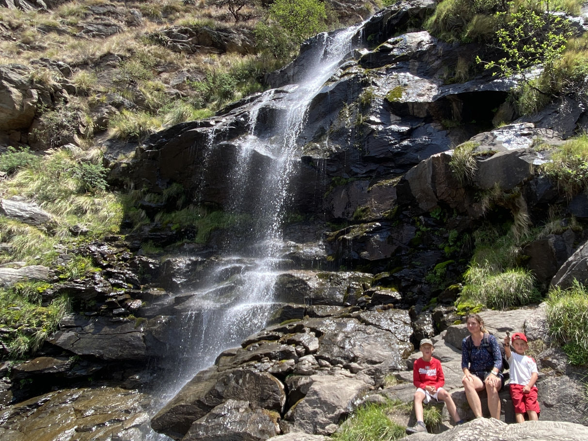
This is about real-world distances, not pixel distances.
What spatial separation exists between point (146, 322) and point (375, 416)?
7287 mm

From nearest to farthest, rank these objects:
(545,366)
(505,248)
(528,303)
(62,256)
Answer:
(545,366), (528,303), (505,248), (62,256)

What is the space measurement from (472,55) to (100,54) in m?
21.0

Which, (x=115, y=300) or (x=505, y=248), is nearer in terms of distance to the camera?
(x=505, y=248)

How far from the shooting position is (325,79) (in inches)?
664

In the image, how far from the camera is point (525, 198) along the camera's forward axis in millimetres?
7689

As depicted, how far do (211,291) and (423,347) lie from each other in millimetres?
7345

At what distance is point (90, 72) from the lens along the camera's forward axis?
23.5 metres

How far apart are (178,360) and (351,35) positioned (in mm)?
16129

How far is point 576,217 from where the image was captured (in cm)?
665

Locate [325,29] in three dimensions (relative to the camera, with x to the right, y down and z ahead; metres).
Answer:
(2.11, -11.34, 24.04)

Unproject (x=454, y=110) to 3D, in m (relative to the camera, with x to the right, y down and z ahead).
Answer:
(5.17, -3.47, 12.11)

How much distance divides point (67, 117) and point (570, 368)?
22.0 m

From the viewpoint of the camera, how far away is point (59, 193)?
16754 mm

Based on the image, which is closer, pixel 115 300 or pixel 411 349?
pixel 411 349

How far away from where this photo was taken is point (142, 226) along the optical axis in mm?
15247

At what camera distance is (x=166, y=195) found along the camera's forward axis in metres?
16.3

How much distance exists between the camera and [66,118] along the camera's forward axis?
20210 millimetres

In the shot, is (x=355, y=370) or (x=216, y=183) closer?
(x=355, y=370)

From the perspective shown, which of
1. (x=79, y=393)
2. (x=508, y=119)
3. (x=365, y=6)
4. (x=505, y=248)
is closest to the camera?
(x=505, y=248)

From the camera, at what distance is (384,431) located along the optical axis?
14.4 ft

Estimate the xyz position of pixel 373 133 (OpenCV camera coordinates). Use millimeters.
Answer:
(2617, -2756, 12568)

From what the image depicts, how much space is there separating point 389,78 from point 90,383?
12575mm
